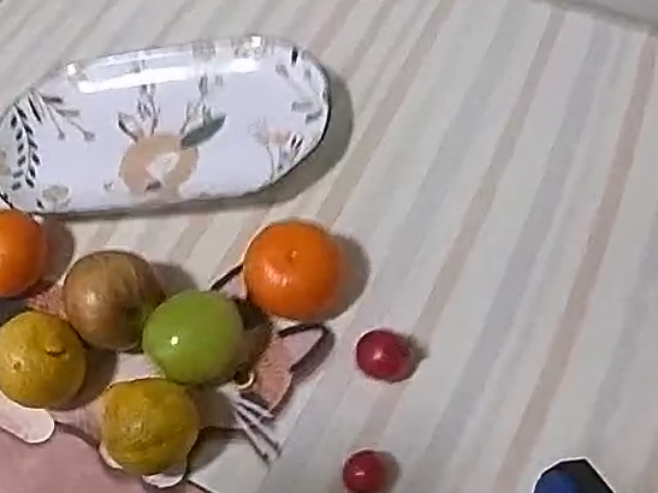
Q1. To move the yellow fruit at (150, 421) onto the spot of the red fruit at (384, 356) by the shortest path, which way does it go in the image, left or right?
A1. right

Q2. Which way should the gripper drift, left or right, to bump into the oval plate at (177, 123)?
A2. left

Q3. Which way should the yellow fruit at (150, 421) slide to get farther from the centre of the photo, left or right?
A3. left

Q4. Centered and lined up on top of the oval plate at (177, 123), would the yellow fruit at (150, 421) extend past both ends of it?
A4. no

